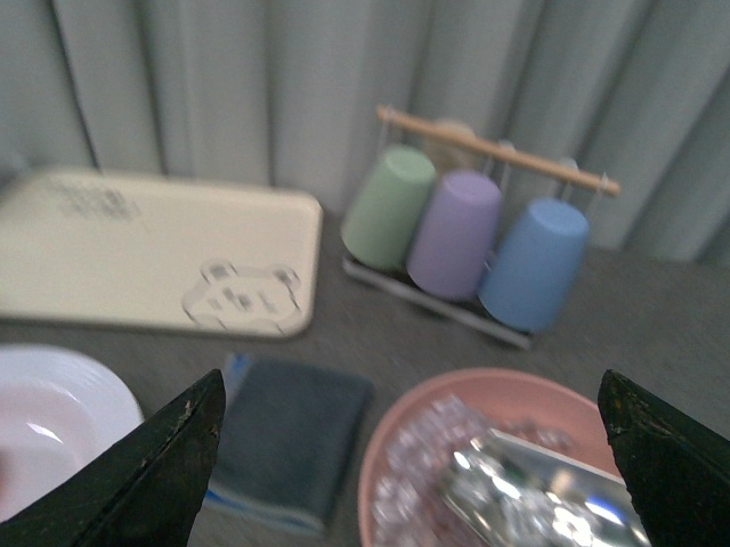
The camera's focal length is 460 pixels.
- gripper tip distance to the plate at (x=66, y=407): 36.5 cm.
- the cup rack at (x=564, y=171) side relative to gripper (left/right): Right.
- the cup rack distance from viewpoint: 44.6 cm.
